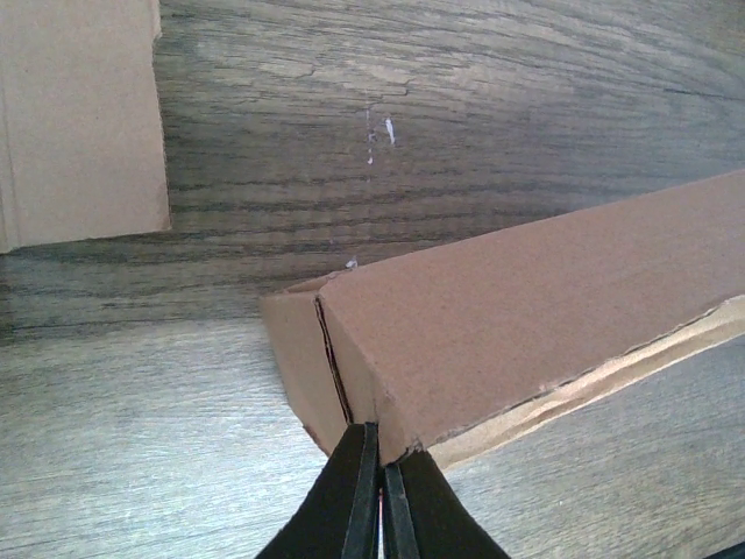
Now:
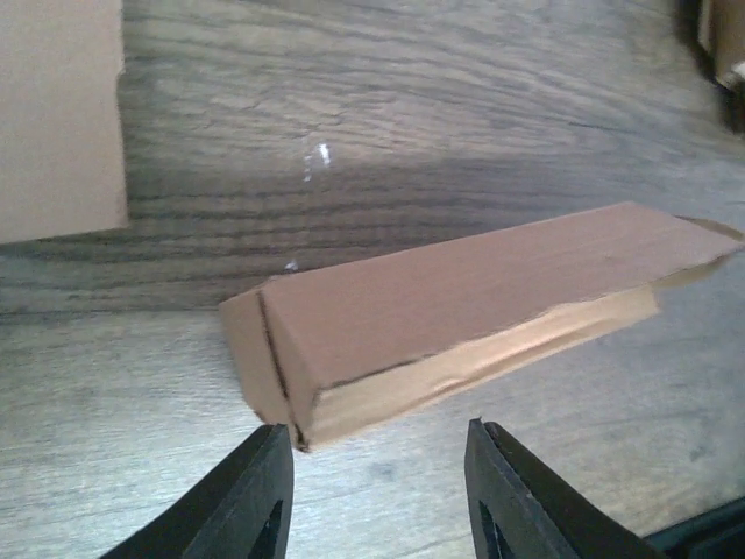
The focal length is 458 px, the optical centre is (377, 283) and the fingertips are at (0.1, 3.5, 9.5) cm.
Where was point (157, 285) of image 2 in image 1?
[202, 290]
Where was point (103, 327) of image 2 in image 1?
[143, 340]
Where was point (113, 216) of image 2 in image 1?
[153, 217]
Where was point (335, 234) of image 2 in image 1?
[402, 226]
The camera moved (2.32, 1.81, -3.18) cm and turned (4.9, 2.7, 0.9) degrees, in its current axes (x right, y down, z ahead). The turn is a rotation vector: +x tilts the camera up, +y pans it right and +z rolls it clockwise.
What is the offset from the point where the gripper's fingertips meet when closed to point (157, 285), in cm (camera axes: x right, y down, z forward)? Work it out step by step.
Match in image 1: (202, 290)
Lens distortion: small
With the camera's turn undone = (202, 290) rotated by (-4.9, -2.7, -0.9) degrees = (176, 333)
Shift in y = 333 - 285 = 48 px
Pixels from centre = 333 - 283 = 50 px
Depth = (focal length × move down - pixels from centre × move ahead) / shift = (458 × 1.81 - 50 × (-3.18)) / 48 = (828.98 - (-159)) / 48 = 987.98 / 48 = 20.6 cm
Right of the camera = (x - centre x) × depth / focal length = (157 - 377) × 20.6 / 458 = -9.9 cm
Down from the camera = (y - centre y) × depth / focal length = (285 - 283) × 20.6 / 458 = 0.1 cm
Offset = (right, down, depth) - fingertips = (-9.9, 0.1, 20.6) - (0.1, 3.5, 9.5) = (-10.0, -3.4, 11.1) cm
Would the fingertips close on that exact spot? no
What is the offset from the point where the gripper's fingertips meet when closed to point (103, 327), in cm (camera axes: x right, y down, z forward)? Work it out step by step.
Match in image 1: (143, 340)
Lens distortion: small
With the camera's turn undone = (143, 340) rotated by (-4.9, -2.7, -0.9) degrees = (113, 386)
Shift in y = 386 - 327 = 59 px
Pixels from centre = 386 - 283 = 103 px
Depth = (focal length × move down - pixels from centre × move ahead) / shift = (458 × 1.81 - 103 × (-3.18)) / 59 = (828.98 - (-327.54)) / 59 = 1156.52 / 59 = 19.6 cm
Right of the camera = (x - centre x) × depth / focal length = (103 - 377) × 19.6 / 458 = -11.7 cm
Down from the camera = (y - centre y) × depth / focal length = (327 - 283) × 19.6 / 458 = 1.9 cm
Offset = (right, down, depth) - fingertips = (-11.7, 1.9, 19.6) - (0.1, 3.5, 9.5) = (-11.8, -1.6, 10.1) cm
Would the fingertips close on that exact spot? no
